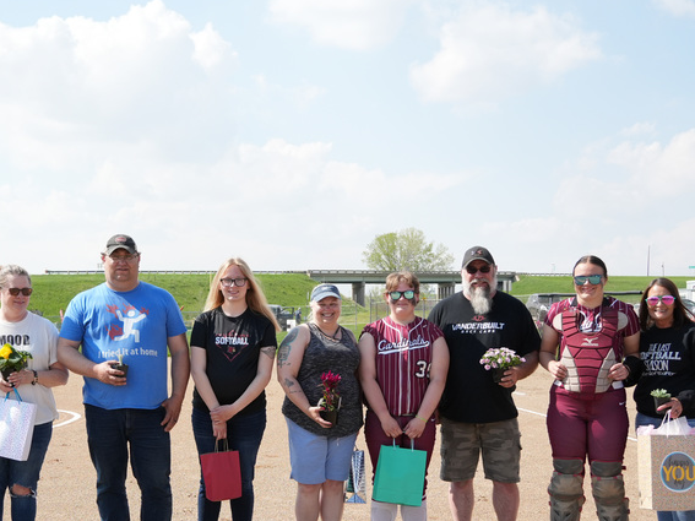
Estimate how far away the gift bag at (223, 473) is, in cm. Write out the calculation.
Edge pixels: (217, 439), (226, 499)
Actual size ~ 33.6 cm
Size in pixels = sqrt((226 - 217)**2 + (499 - 439)**2) = 61 px
Focal length ~ 1080 px
Depth = focal length * actual size / size in pixels = 1080 * 33.6 / 61 = 594.9 cm
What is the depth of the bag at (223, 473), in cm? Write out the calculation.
Edge pixels: (217, 439), (226, 499)
Actual size ~ 33.6 cm
Size in pixels = sqrt((226 - 217)**2 + (499 - 439)**2) = 61 px
Depth = focal length * actual size / size in pixels = 1080 * 33.6 / 61 = 594.9 cm
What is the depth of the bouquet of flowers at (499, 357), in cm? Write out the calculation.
Edge pixels: (478, 360), (524, 358)
Actual size ~ 25.0 cm
Size in pixels = sqrt((524 - 478)**2 + (360 - 358)**2) = 46 px
Depth = focal length * actual size / size in pixels = 1080 * 25.0 / 46 = 587.0 cm
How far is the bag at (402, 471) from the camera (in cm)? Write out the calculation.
Edge pixels: (398, 445), (391, 503)
Actual size ~ 32.1 cm
Size in pixels = sqrt((398 - 391)**2 + (503 - 445)**2) = 58 px
Depth = focal length * actual size / size in pixels = 1080 * 32.1 / 58 = 597.7 cm
